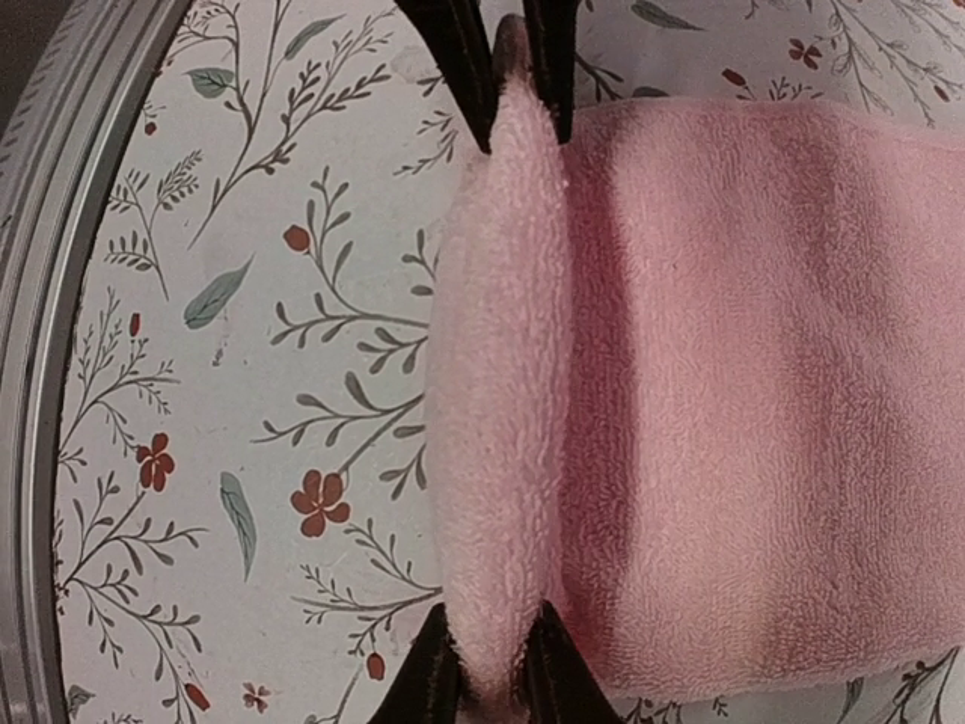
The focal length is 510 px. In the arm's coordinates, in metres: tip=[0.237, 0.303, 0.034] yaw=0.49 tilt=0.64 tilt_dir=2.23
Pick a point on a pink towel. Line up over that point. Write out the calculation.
Pink towel: at (698, 343)
Going straight down, the gripper lands at: (505, 587)
Offset right in the image ≈ 0.048 m
Offset up in the image ≈ 0.057 m
Image right, in the arm's axes = (cos(yaw), sin(yaw)) = (cos(0.49), sin(0.49)) = (0.882, 0.471)
Image up, in the arm's axes = (-sin(yaw), cos(yaw)) = (-0.471, 0.882)
Move = offset right × image right + offset up × image up = 0.048 × (0.882, 0.471) + 0.057 × (-0.471, 0.882) = (0.015, 0.073) m
Goal = tip + move = (0.237, 0.303) + (0.015, 0.073) = (0.252, 0.376) m
Length of the move = √(0.015² + 0.073²) = 0.075 m
Lined up before the move (within 0.02 m)? 0.075 ≥ 0.02, so no
